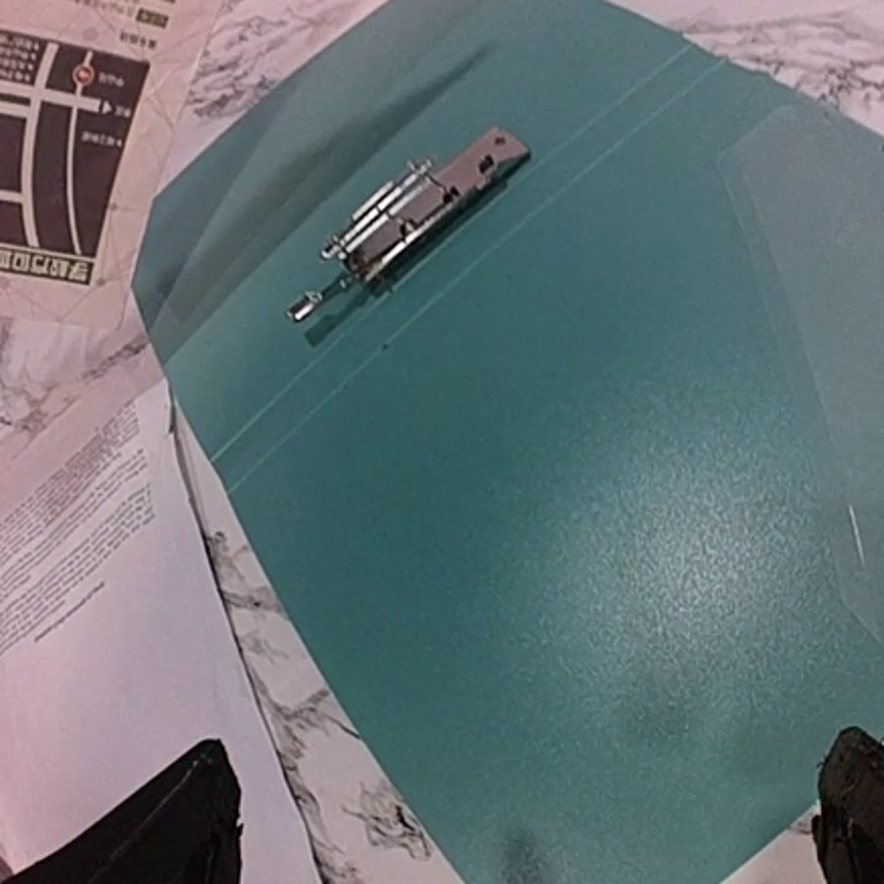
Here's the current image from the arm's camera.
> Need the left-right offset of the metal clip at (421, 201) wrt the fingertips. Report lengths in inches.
left: 1.8 inches
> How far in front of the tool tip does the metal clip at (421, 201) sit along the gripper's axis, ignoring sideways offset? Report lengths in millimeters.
255 millimeters
